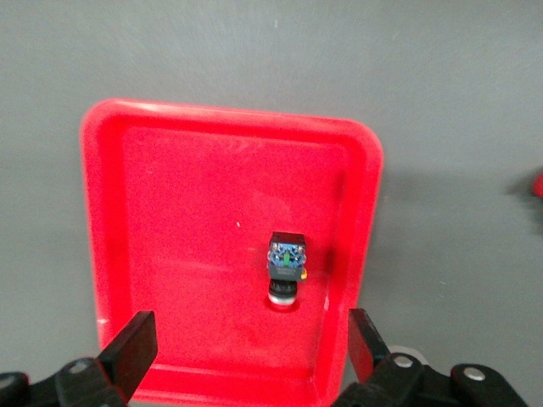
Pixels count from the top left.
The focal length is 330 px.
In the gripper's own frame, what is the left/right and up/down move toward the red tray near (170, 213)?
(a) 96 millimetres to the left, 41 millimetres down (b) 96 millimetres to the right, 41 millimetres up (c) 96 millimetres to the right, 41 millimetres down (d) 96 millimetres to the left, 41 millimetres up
d

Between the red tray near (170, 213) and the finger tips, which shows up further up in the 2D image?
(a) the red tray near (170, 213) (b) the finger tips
a

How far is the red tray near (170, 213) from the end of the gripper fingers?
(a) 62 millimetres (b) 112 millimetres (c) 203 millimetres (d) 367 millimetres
c

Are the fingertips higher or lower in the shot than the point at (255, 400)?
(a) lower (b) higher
b

